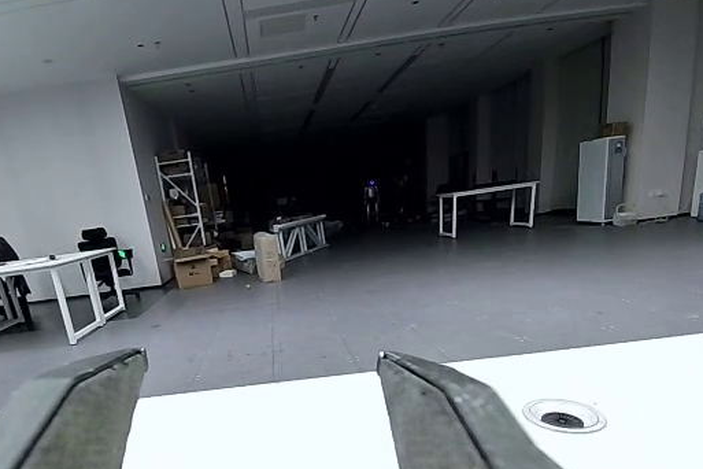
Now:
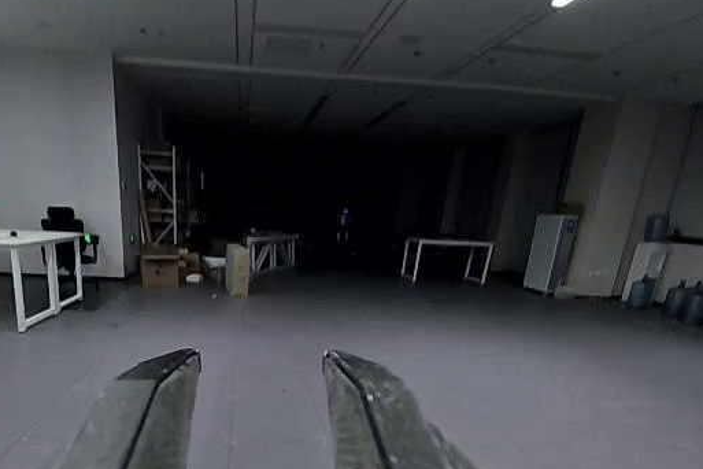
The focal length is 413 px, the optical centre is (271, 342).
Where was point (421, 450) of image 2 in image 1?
on the gripper
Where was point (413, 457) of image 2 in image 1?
on the gripper
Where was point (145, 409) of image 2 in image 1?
on the gripper
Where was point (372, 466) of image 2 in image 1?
on the gripper
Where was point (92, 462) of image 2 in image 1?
on the gripper
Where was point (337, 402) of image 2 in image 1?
on the gripper
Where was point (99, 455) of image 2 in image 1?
on the gripper
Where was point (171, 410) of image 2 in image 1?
on the gripper
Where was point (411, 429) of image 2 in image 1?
on the gripper
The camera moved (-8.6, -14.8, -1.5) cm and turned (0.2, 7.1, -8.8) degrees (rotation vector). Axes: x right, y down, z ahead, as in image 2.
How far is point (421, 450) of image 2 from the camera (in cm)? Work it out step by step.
Match in image 1: it moves with the camera, so can't triangulate
Depth by eye ~ 6.2 cm
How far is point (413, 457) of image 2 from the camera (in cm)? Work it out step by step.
Match in image 1: it moves with the camera, so can't triangulate
Depth by eye ~ 6.1 cm
